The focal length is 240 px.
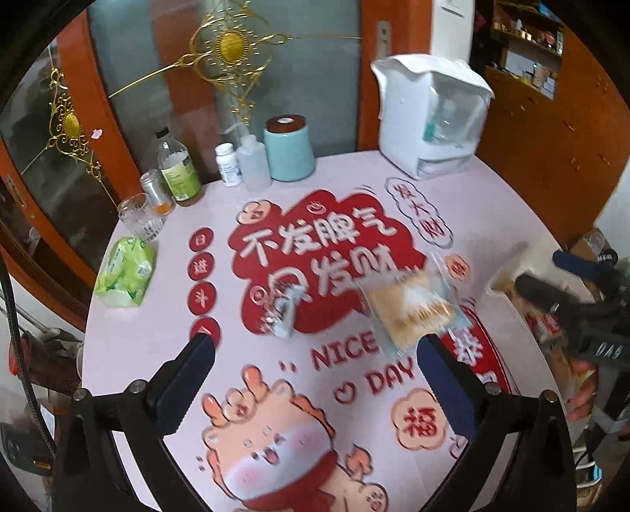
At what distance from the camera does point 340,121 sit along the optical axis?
0.570 metres

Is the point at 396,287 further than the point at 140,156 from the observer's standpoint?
No

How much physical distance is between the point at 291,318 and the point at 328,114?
52.2 centimetres

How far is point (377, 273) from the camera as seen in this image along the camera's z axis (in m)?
0.383

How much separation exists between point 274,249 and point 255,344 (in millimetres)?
171

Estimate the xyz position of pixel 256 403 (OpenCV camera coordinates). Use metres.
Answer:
(-0.075, 0.179, 0.276)

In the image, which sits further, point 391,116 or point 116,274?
point 391,116

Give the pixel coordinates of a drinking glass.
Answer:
(141, 217)

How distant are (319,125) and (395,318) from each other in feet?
1.716

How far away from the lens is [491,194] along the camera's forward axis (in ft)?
1.658

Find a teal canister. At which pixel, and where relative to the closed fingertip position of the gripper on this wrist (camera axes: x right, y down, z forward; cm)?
(289,148), offset (-4.8, -28.3, 33.3)

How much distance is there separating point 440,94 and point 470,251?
347 millimetres

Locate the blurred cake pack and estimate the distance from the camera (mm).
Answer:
[414,311], 315 mm

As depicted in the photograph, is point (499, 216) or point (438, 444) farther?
point (499, 216)

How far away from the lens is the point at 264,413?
26.9 centimetres

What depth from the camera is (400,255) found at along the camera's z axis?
15.84 inches

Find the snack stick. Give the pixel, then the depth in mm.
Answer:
[280,313], 339 mm

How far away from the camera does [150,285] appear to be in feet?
1.276

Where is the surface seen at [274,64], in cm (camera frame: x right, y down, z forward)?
(-8.7, -45.4, 39.6)

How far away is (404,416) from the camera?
257 millimetres

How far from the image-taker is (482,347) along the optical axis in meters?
0.296
